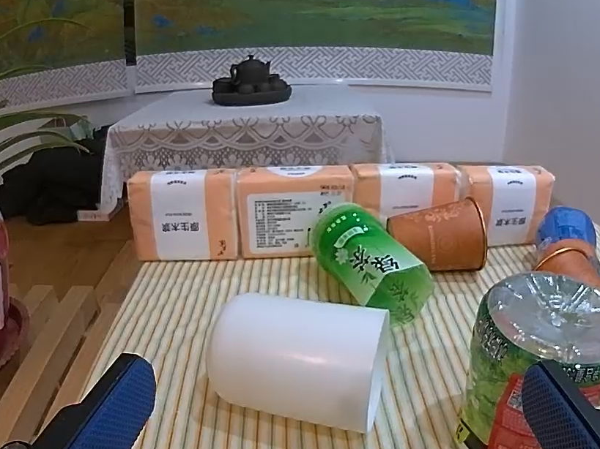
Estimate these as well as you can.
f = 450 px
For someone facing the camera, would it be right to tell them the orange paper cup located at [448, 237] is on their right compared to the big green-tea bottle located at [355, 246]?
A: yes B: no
B
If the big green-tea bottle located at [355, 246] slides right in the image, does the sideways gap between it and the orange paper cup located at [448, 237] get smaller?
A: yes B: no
A
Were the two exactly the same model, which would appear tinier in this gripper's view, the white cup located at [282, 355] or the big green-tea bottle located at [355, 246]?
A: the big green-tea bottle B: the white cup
A
